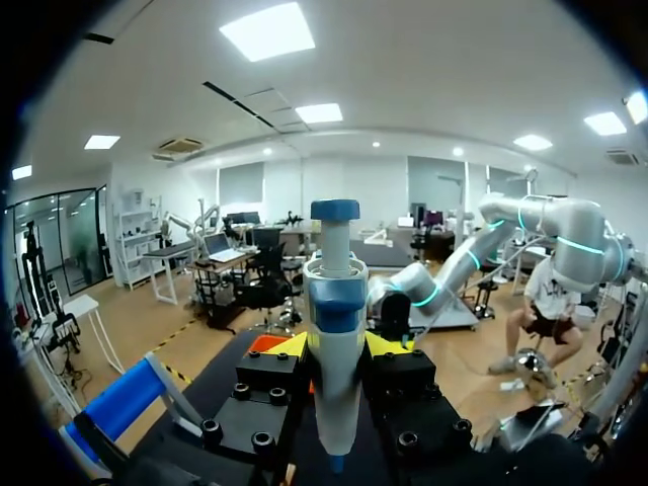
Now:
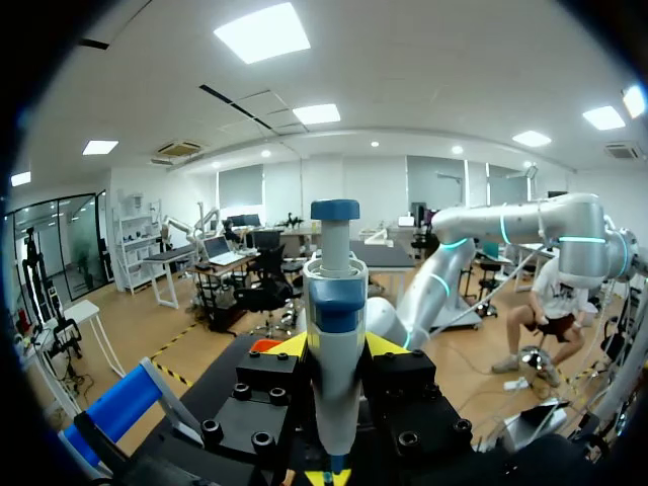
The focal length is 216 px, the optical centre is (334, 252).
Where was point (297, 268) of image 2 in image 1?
[296, 266]
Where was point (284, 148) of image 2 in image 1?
[285, 146]
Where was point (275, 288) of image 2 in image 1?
[275, 285]
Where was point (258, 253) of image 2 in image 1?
[258, 251]
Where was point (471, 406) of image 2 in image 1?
[467, 406]
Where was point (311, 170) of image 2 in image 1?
[312, 169]
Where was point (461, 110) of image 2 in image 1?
[462, 113]
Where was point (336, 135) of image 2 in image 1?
[338, 134]
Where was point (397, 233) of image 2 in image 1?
[396, 233]
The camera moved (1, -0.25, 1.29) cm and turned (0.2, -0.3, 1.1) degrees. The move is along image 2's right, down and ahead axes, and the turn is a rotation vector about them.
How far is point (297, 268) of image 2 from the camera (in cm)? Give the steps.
Same point in image 1: (296, 266)
Lens distortion: small
With the camera's turn undone = (296, 266) rotated by (-0.2, 0.3, -1.1) degrees = (297, 267)
Parallax in y = 267 - 268 = -1 px, too small to triangulate
Estimated depth ≈ 263.3 cm
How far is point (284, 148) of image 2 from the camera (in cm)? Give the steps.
Same point in image 1: (285, 146)
Lens distortion: too large to triangulate
Estimated depth ≈ 397.8 cm
